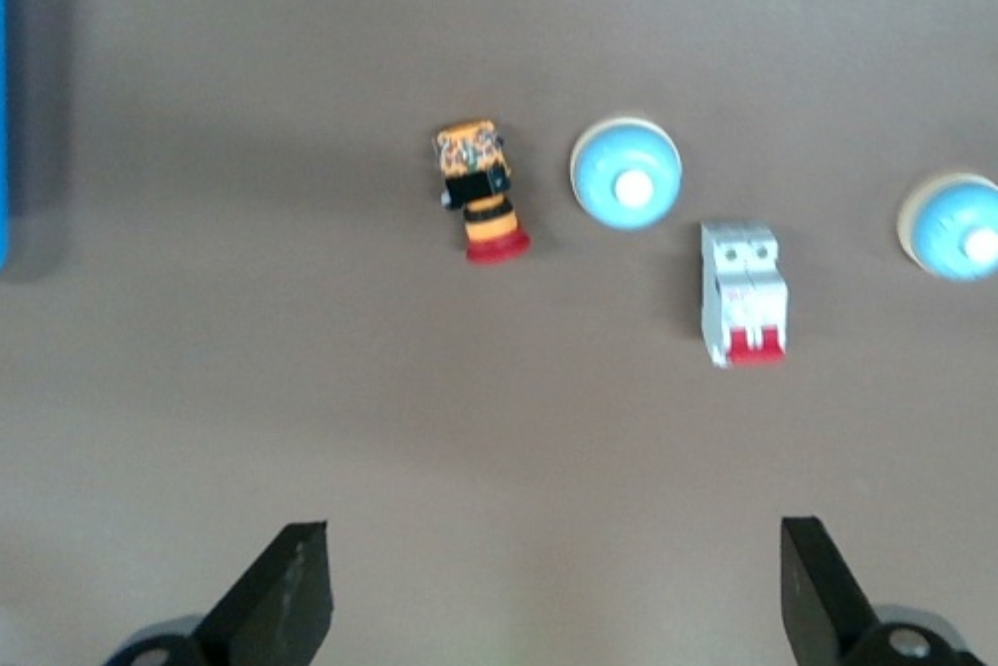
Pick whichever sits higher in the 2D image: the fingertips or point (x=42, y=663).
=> The fingertips are higher in the 2D image.
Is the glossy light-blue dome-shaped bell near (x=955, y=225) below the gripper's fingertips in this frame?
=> No.
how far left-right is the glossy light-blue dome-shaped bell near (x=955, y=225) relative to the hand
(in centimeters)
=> About 21.4 cm to the right.
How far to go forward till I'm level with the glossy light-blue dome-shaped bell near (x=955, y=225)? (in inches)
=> Approx. 11.0 in.
